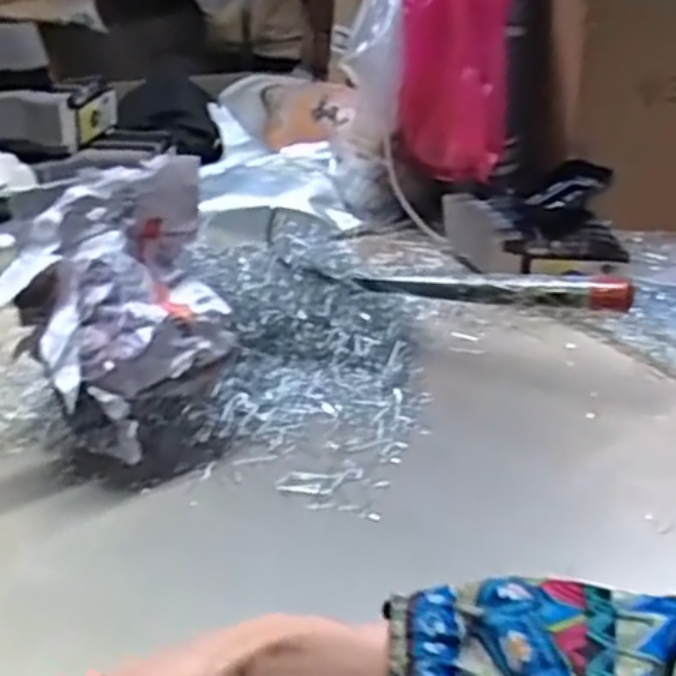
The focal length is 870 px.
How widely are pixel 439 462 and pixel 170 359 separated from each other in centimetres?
20.3

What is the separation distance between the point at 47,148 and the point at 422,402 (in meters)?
0.560

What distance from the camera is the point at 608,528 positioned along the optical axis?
1.909 feet

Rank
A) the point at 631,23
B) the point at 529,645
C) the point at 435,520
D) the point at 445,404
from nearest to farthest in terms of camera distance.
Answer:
the point at 529,645, the point at 435,520, the point at 445,404, the point at 631,23

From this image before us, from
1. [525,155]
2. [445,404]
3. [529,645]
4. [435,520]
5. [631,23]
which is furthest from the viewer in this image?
[525,155]

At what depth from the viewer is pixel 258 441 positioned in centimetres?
64.5

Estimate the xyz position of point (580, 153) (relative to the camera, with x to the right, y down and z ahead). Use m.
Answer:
(0.272, -0.207, 0.958)

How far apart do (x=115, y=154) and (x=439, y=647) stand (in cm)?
78.6

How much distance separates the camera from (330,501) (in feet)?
1.913

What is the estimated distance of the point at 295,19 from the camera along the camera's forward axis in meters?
2.741

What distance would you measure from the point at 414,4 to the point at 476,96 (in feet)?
0.363

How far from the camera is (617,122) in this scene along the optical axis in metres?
0.928

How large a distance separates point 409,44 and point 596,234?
25.6 centimetres

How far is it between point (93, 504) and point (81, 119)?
0.567m

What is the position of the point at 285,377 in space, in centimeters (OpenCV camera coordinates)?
(-4.2, 3.1, 69.9)

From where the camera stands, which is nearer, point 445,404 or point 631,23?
point 445,404

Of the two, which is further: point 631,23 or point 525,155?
point 525,155

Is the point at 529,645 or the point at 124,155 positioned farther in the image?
the point at 124,155

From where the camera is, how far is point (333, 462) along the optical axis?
0.622 metres

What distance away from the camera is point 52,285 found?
586 mm

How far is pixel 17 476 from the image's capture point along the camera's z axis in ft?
2.027

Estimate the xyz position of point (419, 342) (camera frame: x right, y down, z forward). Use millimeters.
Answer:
(72, 3, 762)

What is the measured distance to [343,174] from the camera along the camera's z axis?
3.279 ft
